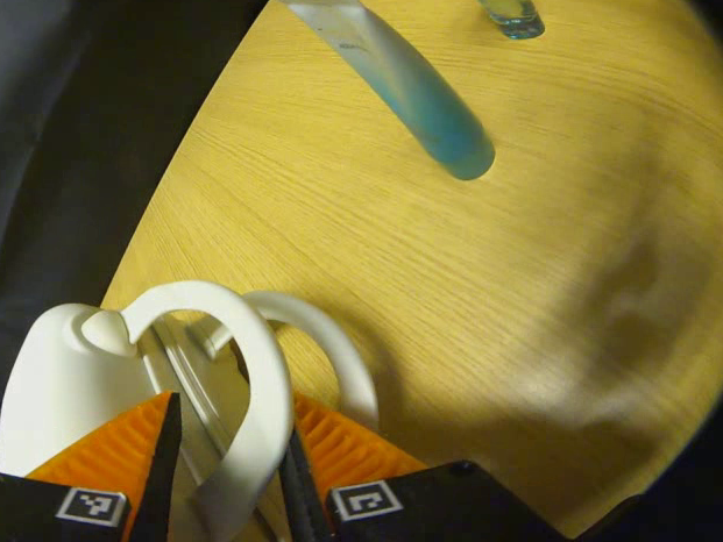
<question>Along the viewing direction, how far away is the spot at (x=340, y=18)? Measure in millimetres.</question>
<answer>Maybe 85 millimetres.</answer>
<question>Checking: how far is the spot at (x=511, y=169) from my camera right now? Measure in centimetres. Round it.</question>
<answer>The camera is 16 centimetres from the spot at (x=511, y=169).</answer>
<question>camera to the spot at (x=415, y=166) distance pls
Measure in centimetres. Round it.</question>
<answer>It's about 19 centimetres away.</answer>
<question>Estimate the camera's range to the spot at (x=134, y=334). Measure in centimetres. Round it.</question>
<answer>Maybe 14 centimetres.</answer>
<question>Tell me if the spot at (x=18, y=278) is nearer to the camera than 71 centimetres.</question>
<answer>Yep</answer>
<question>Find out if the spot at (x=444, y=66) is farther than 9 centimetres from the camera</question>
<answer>Yep</answer>
